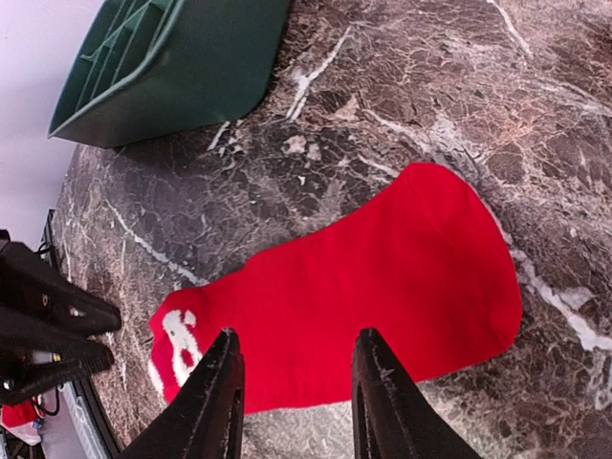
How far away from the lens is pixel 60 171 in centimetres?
54.0

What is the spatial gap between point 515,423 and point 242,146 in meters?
0.209

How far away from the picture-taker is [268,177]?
0.188 meters

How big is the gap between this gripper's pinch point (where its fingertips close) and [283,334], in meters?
0.075

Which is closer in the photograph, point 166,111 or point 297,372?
point 297,372

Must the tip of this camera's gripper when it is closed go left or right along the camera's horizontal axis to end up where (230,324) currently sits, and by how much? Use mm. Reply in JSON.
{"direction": "left", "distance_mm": 37}

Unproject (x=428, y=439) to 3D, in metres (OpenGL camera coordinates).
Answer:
(0.020, -0.032, -0.040)

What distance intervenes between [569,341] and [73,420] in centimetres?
53.8

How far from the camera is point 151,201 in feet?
0.874

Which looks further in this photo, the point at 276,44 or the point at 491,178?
the point at 276,44

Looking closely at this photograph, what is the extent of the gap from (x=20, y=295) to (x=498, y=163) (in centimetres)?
24.7

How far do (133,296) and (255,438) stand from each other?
0.553ft

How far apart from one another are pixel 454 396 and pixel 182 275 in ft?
0.608

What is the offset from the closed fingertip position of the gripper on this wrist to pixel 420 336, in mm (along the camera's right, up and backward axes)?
(47, -11, -37)

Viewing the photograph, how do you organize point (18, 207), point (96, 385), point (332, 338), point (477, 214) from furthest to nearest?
1. point (18, 207)
2. point (96, 385)
3. point (332, 338)
4. point (477, 214)

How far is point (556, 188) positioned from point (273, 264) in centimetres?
13.4

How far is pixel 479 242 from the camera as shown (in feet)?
0.357

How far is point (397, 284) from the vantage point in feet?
0.417

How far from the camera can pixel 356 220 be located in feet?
0.479

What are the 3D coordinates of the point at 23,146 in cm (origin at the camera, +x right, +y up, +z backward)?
(-51.8, 15.8, -45.9)

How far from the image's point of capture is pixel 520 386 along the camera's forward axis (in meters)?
0.095

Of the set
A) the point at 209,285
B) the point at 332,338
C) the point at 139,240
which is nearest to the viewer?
the point at 332,338

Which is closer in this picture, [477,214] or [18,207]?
[477,214]

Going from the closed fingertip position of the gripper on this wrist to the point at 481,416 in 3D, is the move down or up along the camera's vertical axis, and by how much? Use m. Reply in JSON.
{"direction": "down", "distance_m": 0.044}

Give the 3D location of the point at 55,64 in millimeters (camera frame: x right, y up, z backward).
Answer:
(-433, 298, -428)

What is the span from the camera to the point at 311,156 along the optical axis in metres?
0.172

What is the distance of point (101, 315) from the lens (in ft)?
0.488
